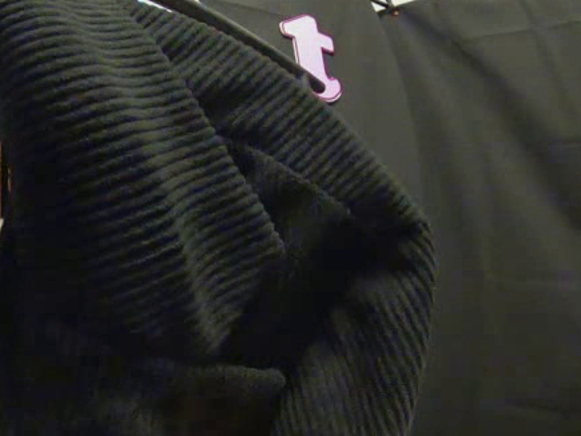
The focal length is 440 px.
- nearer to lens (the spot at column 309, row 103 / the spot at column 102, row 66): the spot at column 102, row 66
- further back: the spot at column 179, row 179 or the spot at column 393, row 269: the spot at column 393, row 269
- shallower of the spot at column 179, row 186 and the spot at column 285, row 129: the spot at column 179, row 186
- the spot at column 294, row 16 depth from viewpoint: 115.2 cm
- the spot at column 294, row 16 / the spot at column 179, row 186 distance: 122.8 cm
